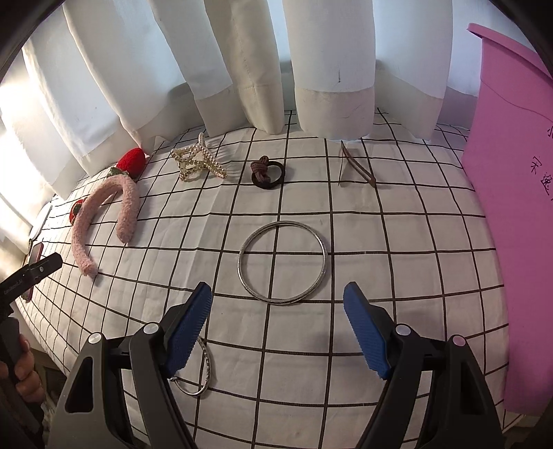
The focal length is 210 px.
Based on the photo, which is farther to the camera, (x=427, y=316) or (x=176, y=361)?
(x=427, y=316)

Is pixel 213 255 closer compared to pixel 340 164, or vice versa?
pixel 213 255

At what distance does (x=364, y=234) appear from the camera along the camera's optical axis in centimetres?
16.8

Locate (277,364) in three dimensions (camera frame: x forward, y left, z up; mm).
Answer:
(129, 0, -89)

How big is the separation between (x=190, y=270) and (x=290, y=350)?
10.9 cm

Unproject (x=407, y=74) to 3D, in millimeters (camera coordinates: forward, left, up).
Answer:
(168, -161, 199)

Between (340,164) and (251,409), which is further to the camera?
(340,164)

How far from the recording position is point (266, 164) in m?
0.217

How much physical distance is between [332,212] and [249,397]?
165mm

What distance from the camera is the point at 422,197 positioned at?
174mm

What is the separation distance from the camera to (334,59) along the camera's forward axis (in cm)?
14.4

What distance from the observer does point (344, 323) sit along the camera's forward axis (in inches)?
5.34

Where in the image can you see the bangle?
(282, 263)

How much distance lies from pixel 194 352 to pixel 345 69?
28.4cm

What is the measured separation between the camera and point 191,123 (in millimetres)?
321

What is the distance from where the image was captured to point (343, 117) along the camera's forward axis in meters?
0.199

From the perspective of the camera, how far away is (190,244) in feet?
0.628

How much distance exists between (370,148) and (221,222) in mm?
189
